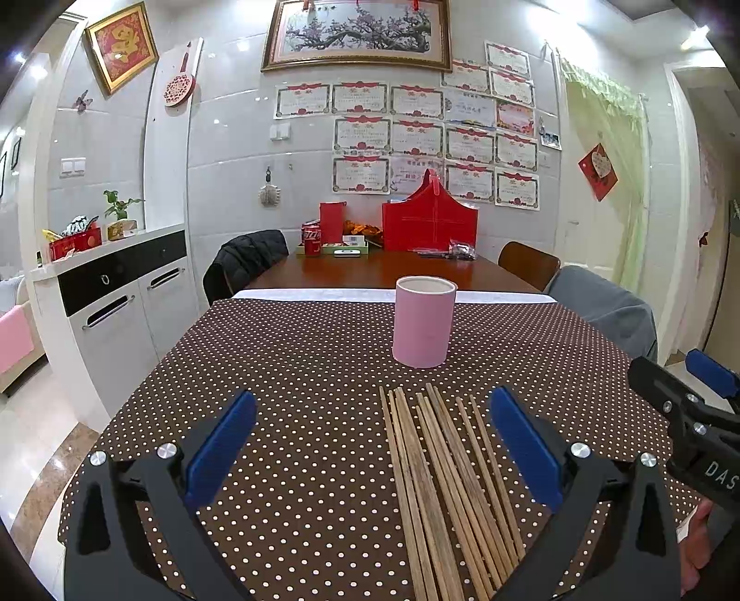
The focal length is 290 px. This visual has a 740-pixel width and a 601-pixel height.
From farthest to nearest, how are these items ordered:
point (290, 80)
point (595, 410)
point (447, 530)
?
point (290, 80) → point (595, 410) → point (447, 530)

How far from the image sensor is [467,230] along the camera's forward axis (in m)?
1.171

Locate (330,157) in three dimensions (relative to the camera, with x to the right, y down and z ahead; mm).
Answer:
(-201, -729, 1220)

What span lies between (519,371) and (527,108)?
1.536 meters

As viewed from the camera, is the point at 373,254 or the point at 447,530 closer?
the point at 447,530

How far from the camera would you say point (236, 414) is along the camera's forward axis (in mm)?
90

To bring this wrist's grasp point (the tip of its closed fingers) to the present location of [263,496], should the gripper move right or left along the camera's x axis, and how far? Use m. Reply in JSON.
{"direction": "left", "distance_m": 0.092}

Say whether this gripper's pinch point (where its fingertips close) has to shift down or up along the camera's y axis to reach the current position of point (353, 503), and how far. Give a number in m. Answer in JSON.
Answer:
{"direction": "down", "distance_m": 0.123}

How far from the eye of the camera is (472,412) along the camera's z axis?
30.1 centimetres

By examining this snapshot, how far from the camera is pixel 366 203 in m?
1.311

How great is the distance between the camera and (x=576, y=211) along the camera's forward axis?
1383 mm

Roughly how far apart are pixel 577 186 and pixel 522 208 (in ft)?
1.801

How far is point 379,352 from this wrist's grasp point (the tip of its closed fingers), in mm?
292

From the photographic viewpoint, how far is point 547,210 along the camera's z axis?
1321 mm

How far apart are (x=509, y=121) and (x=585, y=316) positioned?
44.97 inches

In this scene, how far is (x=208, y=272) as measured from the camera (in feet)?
2.458

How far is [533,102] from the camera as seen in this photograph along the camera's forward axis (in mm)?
1077

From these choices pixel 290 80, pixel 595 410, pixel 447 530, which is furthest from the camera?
pixel 290 80

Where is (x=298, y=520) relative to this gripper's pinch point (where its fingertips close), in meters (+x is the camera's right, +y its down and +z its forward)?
(-0.058, 0.131, 0.042)

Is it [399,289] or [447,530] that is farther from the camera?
[399,289]

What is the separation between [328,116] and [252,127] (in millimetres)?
394

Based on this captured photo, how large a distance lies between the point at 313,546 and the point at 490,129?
5.343 feet

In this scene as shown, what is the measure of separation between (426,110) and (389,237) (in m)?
0.697

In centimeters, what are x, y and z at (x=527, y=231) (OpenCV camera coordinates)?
(86.0, -42.9, 136.8)

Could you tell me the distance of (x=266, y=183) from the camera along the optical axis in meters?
1.253

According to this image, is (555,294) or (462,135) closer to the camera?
(555,294)

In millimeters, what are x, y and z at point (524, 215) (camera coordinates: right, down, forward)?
(826, -512, 1332)
